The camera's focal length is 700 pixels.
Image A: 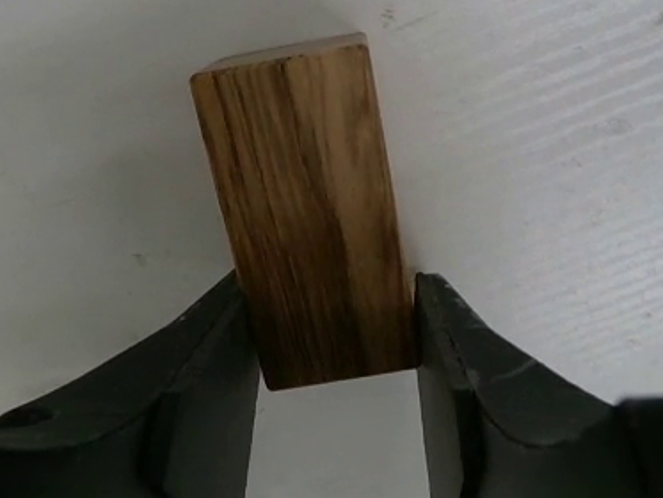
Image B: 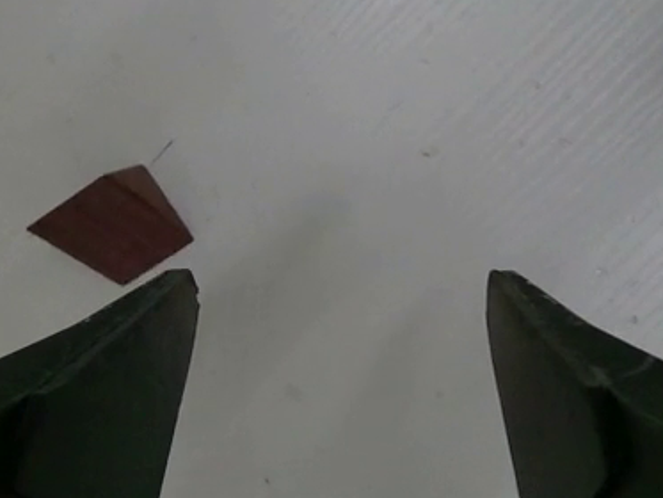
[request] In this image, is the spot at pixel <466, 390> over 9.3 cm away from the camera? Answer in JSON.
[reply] {"result": true}
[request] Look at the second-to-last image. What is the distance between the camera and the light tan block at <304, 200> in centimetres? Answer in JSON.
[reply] {"result_cm": 11.7}
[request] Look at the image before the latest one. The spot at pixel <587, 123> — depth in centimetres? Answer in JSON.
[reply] {"result_cm": 13.6}
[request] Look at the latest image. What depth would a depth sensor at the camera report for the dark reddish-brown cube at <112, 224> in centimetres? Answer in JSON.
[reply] {"result_cm": 20.5}
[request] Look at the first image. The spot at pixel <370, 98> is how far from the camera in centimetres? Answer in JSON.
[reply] {"result_cm": 11.2}
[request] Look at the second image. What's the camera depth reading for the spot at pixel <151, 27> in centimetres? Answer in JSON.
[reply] {"result_cm": 20.7}
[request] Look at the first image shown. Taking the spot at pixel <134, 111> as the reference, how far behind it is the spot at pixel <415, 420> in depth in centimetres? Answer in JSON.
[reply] {"result_cm": 2.3}
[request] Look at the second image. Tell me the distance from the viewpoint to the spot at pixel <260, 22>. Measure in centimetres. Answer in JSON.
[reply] {"result_cm": 20.4}
